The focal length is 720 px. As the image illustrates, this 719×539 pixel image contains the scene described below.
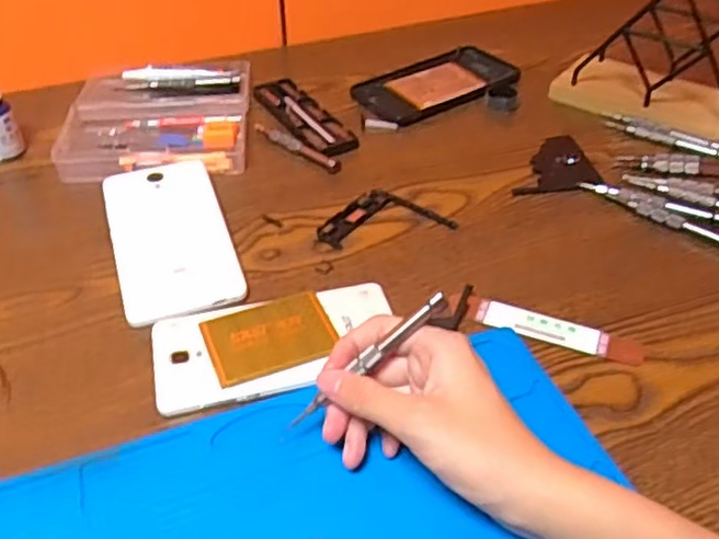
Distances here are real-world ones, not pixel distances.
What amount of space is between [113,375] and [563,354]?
10.35 inches

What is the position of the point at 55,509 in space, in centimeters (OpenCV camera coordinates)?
(-14.8, 11.7, 35.0)

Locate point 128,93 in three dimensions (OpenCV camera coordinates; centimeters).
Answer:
(-20.7, -15.8, 64.5)

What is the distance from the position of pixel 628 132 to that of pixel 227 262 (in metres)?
0.359

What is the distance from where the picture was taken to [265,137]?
1.988 feet

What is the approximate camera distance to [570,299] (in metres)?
0.464

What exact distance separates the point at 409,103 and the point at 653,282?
10.97 inches

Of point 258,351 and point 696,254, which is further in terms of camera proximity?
point 696,254

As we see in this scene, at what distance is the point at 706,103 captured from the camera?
62.3 cm

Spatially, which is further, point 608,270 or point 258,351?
point 608,270

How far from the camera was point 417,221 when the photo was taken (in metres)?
0.521

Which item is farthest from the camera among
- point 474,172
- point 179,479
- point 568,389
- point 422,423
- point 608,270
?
point 474,172

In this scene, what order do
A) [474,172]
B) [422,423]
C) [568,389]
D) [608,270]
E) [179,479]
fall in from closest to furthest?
[422,423]
[179,479]
[568,389]
[608,270]
[474,172]

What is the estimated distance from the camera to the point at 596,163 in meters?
0.578

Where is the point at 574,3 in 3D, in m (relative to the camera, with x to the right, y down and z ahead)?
(0.234, -0.289, 0.783)

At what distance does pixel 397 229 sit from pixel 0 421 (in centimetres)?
27.8

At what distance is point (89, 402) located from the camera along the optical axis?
0.397 m

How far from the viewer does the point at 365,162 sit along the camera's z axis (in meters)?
0.583

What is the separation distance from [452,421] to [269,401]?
0.117 meters

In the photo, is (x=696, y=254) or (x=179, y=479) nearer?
(x=179, y=479)

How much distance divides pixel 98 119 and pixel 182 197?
0.153 m

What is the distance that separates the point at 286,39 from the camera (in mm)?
753

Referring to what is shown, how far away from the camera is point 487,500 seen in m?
0.309
